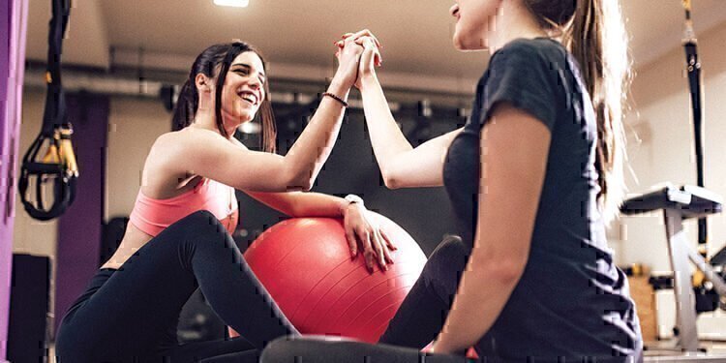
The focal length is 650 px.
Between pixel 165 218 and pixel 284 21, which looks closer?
pixel 165 218

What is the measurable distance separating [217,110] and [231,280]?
2.31ft

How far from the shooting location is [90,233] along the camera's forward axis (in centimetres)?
752

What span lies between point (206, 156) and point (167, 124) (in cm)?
671

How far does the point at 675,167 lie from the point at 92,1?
626 cm

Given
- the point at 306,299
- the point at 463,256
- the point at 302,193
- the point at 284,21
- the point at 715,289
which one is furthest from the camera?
the point at 284,21

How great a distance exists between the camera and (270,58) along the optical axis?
26.0 ft

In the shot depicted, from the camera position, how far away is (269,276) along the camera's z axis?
178 cm

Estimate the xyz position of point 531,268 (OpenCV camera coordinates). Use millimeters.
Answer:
(234, 121, 896)

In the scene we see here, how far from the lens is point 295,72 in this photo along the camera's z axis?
8164 millimetres

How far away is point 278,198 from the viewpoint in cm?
208

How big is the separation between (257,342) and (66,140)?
136 cm

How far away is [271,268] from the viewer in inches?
70.5

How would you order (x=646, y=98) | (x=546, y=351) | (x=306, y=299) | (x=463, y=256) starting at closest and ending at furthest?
(x=546, y=351)
(x=463, y=256)
(x=306, y=299)
(x=646, y=98)

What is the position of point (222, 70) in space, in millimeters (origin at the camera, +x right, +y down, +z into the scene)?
(-440, -348, 2020)

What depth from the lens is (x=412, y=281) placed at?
5.98 feet

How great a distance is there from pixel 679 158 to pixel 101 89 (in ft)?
21.5

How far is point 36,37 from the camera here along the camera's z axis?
671 centimetres

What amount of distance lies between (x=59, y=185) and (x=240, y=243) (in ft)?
14.6

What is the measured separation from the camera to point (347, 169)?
24.2 feet

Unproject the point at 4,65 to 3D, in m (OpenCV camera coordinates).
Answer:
(-1.08, -0.35, 1.95)

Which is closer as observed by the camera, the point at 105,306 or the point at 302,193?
the point at 105,306

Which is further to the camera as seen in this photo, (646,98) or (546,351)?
(646,98)
